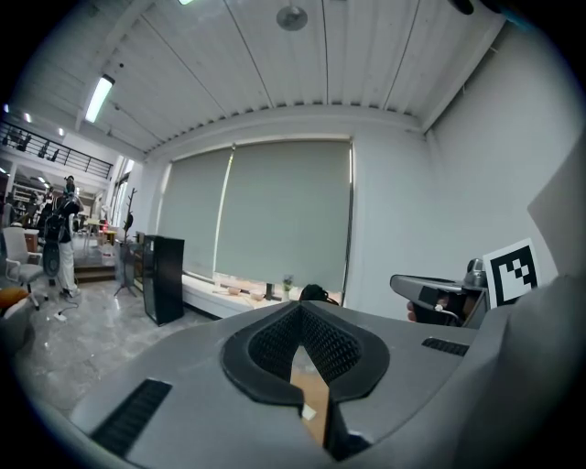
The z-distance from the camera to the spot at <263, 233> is 164 centimeters.
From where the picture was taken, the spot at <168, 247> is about 122 centimeters away.
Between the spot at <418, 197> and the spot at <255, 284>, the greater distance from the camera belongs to the spot at <255, 284>.
